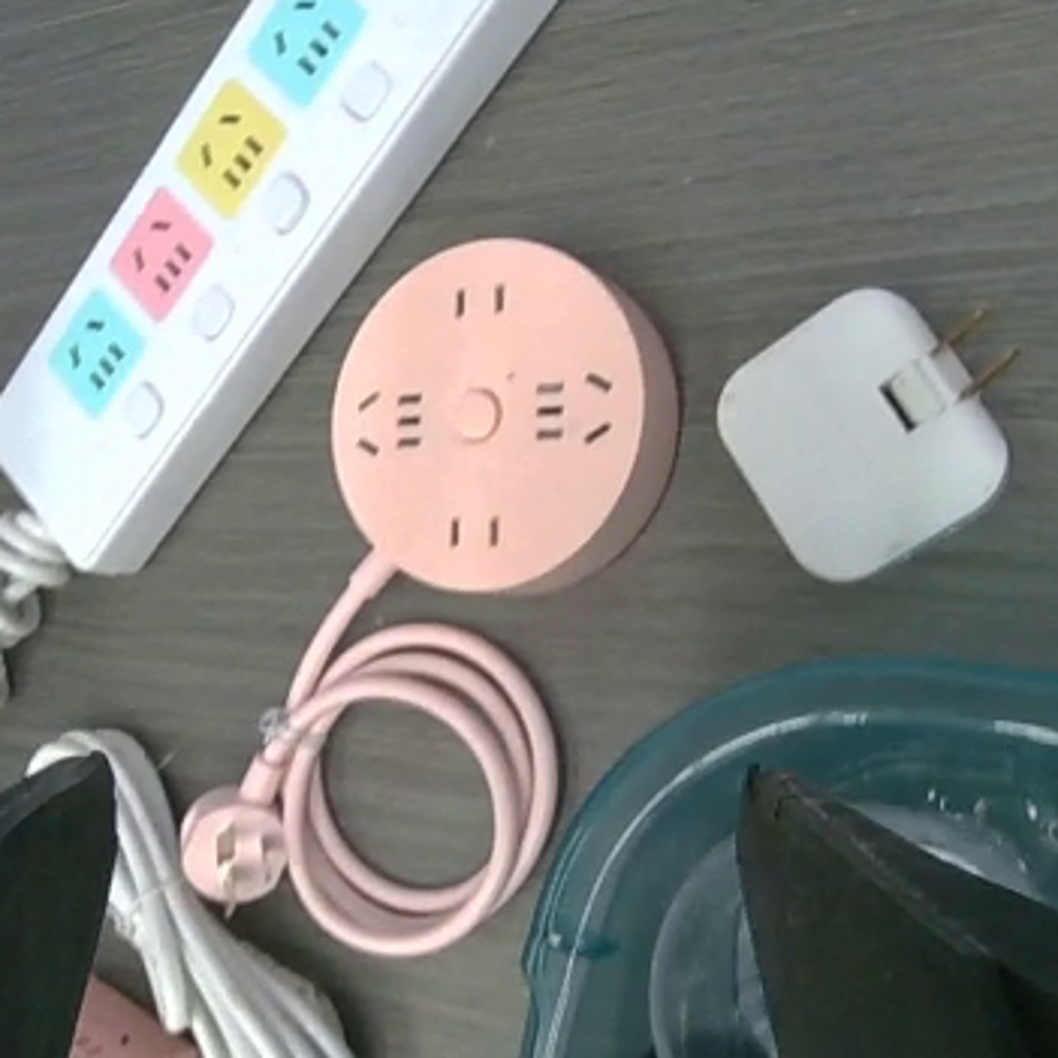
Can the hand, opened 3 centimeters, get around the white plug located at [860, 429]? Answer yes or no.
no
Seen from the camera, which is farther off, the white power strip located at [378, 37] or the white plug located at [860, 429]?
the white power strip
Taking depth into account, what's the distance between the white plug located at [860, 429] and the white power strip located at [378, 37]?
7.3 inches
